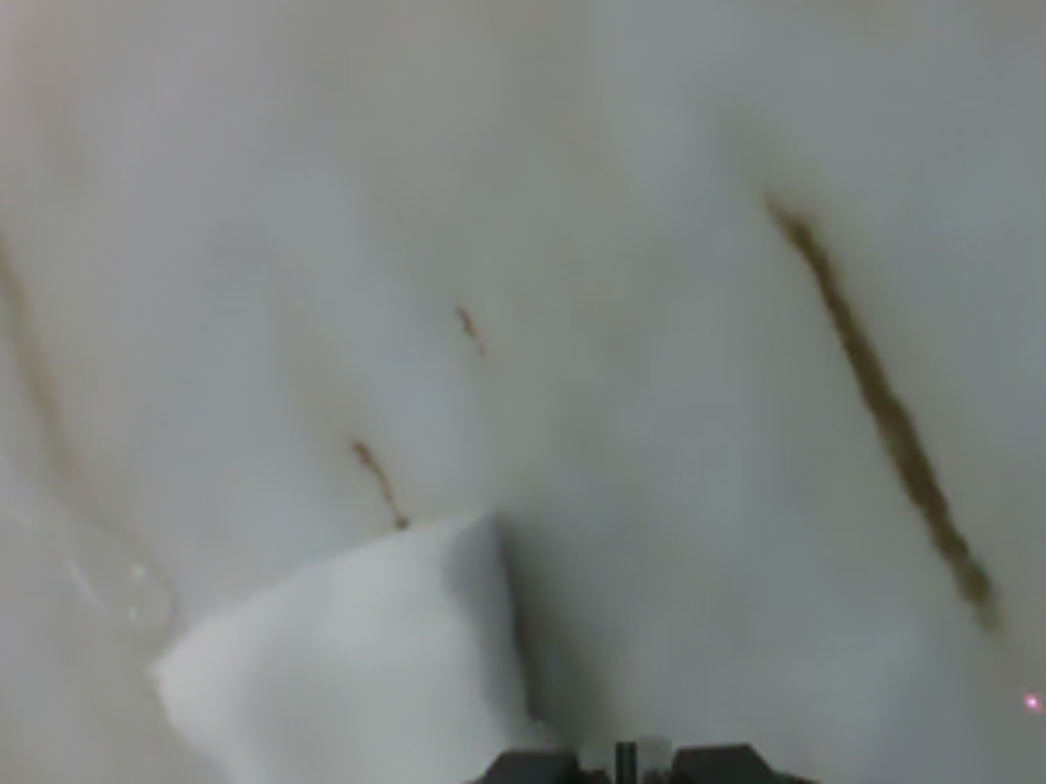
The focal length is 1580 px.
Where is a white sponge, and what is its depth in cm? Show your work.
Pixel: (344, 687)
Edge pixels: (197, 749), (512, 623)
Size in pixels = sqrt((512 - 197)^2 + (749 - 623)^2) = 339 px
Actual size ≈ 6.3 cm
Distance = focal length * actual size / size in pixels = 1580 * 6.3 / 339 = 29.4 cm
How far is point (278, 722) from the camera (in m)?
0.29
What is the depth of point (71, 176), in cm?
32.2
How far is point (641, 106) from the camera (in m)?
0.31
